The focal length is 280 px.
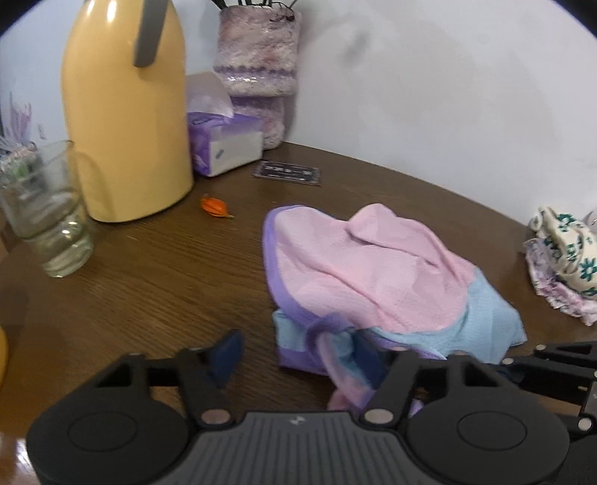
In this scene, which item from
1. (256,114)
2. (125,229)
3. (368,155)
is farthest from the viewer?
(368,155)

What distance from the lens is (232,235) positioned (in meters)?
0.247

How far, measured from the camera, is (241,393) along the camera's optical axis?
14.6 cm

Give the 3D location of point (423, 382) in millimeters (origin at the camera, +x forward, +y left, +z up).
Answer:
(85, -44, -39)

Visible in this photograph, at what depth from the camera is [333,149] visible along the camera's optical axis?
0.450 meters

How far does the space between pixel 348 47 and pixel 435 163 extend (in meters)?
0.237

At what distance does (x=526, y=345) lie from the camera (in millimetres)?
184

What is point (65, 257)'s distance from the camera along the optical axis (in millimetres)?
181

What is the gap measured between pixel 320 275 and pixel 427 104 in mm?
355

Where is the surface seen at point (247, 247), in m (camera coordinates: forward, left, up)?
(0.237, 0.044, 0.020)

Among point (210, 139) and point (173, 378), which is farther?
point (210, 139)

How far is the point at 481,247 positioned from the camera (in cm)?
28.7

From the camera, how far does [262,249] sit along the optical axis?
23.8 cm

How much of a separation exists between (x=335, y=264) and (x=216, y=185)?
0.198m

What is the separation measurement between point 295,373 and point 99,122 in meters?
0.253

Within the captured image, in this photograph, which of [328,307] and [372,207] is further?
[372,207]

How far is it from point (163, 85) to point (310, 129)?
30.5cm

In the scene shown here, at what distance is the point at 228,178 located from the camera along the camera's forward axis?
12.93 inches

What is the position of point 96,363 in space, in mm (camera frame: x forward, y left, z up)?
(140, 133, -61)

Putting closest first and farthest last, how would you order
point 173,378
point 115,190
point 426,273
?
point 173,378 < point 426,273 < point 115,190

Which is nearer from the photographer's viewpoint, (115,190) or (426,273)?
(426,273)

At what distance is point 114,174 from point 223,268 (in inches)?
5.53

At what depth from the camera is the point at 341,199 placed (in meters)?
0.317
